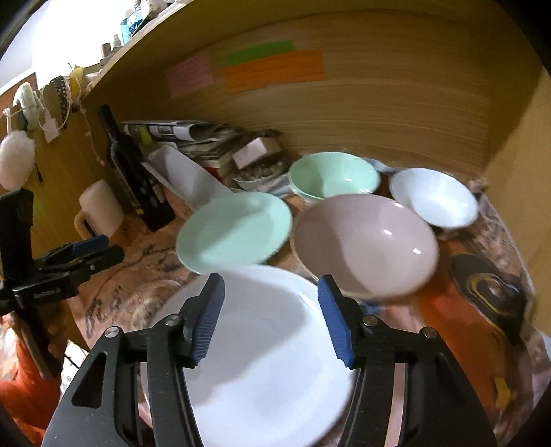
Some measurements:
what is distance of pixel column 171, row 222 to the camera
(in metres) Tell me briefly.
Roughly 0.405m from the viewpoint.
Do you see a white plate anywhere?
Yes.
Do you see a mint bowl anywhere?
Yes.
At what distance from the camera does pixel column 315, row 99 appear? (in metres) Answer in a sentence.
It's 0.332m away.
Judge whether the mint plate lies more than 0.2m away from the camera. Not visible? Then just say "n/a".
Yes.
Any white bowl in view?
Yes.
